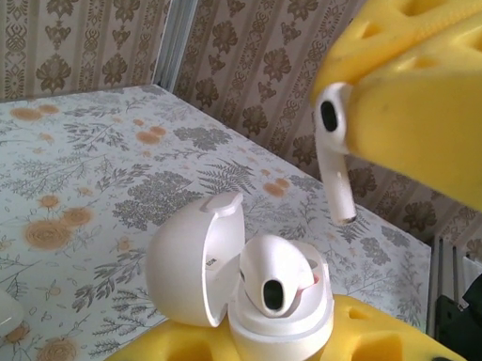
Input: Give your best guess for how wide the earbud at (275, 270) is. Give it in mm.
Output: 13 mm.
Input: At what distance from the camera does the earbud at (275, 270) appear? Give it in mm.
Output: 65 mm.
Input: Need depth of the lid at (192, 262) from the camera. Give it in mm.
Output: 64 mm.
